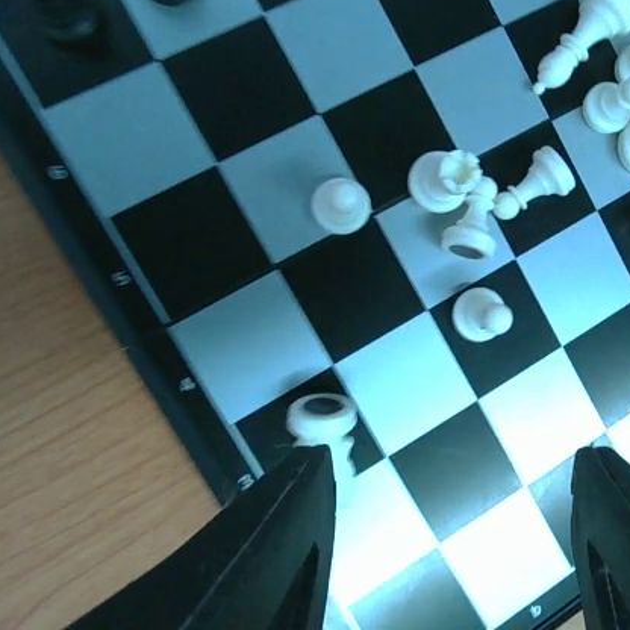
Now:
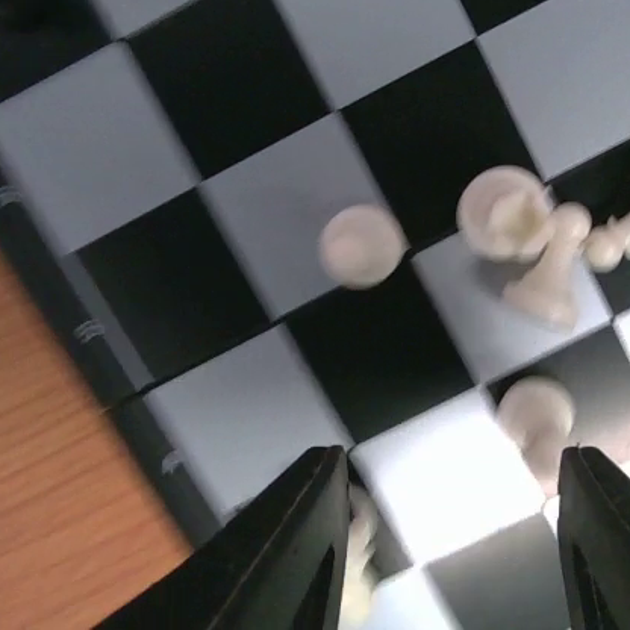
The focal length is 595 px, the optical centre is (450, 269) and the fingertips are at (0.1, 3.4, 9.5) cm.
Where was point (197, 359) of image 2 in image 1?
[210, 299]
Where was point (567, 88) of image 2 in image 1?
[475, 102]
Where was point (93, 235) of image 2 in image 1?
[127, 204]
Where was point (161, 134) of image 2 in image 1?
[186, 128]
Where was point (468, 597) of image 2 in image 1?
[424, 481]
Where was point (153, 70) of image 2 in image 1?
[181, 82]
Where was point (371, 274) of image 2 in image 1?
[349, 227]
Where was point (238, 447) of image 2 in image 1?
[241, 370]
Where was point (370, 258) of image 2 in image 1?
[350, 212]
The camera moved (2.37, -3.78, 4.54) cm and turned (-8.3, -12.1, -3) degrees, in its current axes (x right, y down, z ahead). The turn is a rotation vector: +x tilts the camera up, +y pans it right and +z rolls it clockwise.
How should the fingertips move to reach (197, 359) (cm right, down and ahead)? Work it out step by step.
Match in image 1: (210, 299)
Lens distortion: small
Without the rotation = (210, 299) rotated by (8.3, 12.1, 3) degrees = (347, 204)
Shift in y = 204 - 359 = -155 px
Pixels from centre = 204 - 269 = -65 px
Depth = (focal length * move down - pixels from centre * move ahead) / shift = (595 * (-3.78) - (-65) * 4.54) / (-155) = (-2249.1 - (-295.1)) / (-155) = -1954 / (-155) = 12.6 cm
Right of the camera = (x - centre x) * depth / focal length = (197 - 450) * 12.6 / 595 = -5.4 cm
Down from the camera = (y - centre y) * depth / focal length = (359 - 269) * 12.6 / 595 = 1.9 cm
From the fingertips = (right, down, depth) - fingertips = (-5.4, 1.9, 12.6) - (0.1, 3.4, 9.5) = (-5.5, -1.5, 3.1) cm
Is that point where the fingertips would close? no
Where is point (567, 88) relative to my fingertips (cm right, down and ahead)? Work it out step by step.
Match in image 1: (475, 102)
Lens distortion: small
Without the rotation = (475, 102) rotated by (8.3, 12.1, 3) degrees = (621, 2)
Shift in y = 2 - 88 = -86 px
Pixels from centre = 2 - 269 = -267 px
Depth = (focal length * move down - pixels from centre * move ahead) / shift = (595 * (-3.78) - (-267) * 4.54) / (-86) = (-2249.1 - (-1212.18)) / (-86) = -1036.92 / (-86) = 12.1 cm
Right of the camera = (x - centre x) * depth / focal length = (567 - 450) * 12.1 / 595 = 2.4 cm
Down from the camera = (y - centre y) * depth / focal length = (88 - 269) * 12.1 / 595 = -3.7 cm
From the fingertips = (right, down, depth) - fingertips = (2.4, -3.7, 12.1) - (0.1, 3.4, 9.5) = (2.3, -7.1, 2.6) cm
Is that point where the fingertips would close? no
